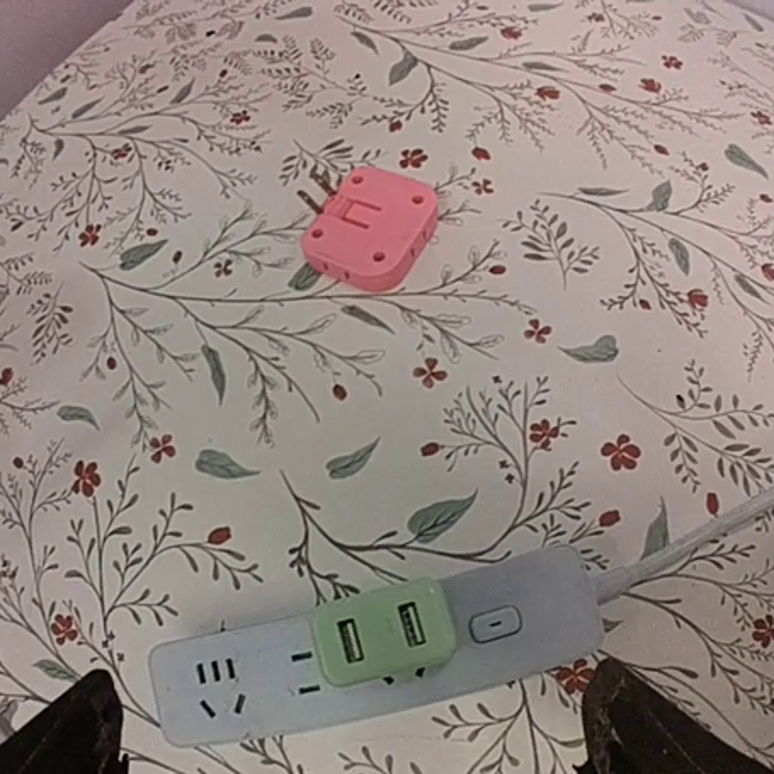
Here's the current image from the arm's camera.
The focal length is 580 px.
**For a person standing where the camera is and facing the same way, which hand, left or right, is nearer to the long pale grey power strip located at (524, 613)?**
right

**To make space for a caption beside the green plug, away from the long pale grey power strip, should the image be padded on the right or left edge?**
left

